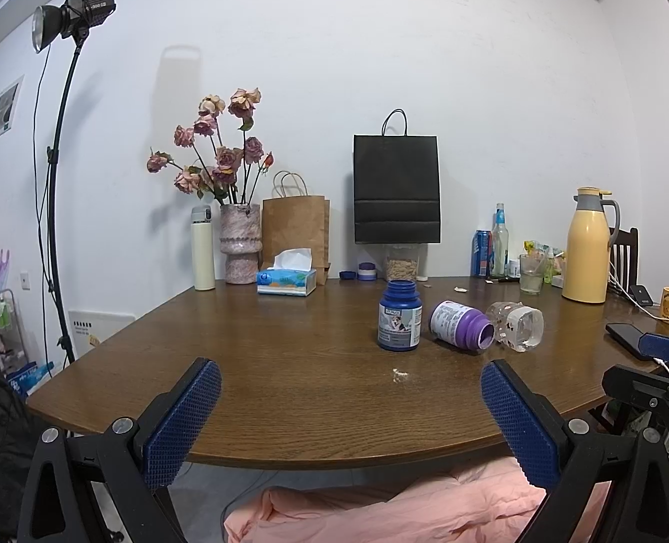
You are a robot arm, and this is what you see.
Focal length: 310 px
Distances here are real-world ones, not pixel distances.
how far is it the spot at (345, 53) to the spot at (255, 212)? approx 0.640 meters
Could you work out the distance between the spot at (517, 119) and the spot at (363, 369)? I get 1.122 meters.
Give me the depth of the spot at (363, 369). Close to 0.380 meters.
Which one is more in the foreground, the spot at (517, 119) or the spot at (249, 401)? The spot at (249, 401) is nearer the lens.
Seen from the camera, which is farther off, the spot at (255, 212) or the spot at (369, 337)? The spot at (255, 212), by depth.
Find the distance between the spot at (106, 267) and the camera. I'd estimate 0.969 meters.
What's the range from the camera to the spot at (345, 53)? Estimated at 0.875 meters.
